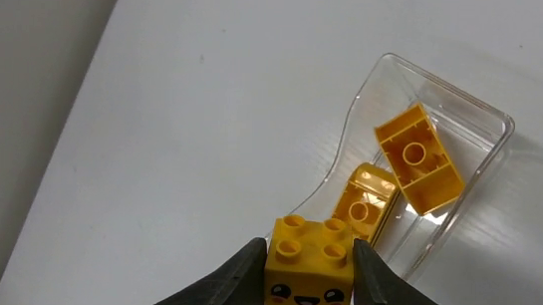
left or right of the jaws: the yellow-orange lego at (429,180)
right
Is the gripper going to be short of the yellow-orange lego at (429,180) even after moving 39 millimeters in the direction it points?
Yes.
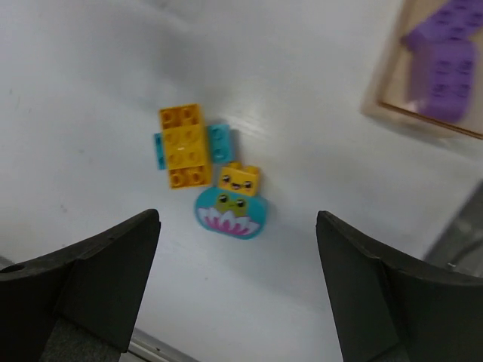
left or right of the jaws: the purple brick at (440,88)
right
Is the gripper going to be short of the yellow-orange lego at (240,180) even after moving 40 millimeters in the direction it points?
Yes.
